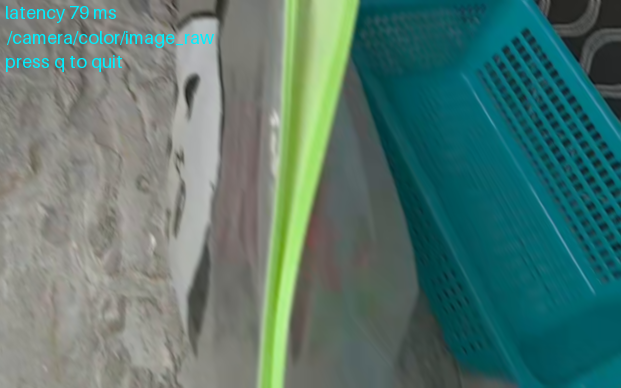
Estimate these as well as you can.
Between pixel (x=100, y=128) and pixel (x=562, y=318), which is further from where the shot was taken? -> Pixel (x=562, y=318).
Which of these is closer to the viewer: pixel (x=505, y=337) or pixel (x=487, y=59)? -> Pixel (x=505, y=337).
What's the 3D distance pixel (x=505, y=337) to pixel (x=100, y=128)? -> ~36.6 centimetres.
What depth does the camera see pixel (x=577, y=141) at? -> ~57.8 centimetres.
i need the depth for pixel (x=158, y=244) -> ~43.3 centimetres.
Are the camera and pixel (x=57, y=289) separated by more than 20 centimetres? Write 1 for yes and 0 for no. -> 1
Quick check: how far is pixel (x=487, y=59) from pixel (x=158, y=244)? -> ~43.5 centimetres.
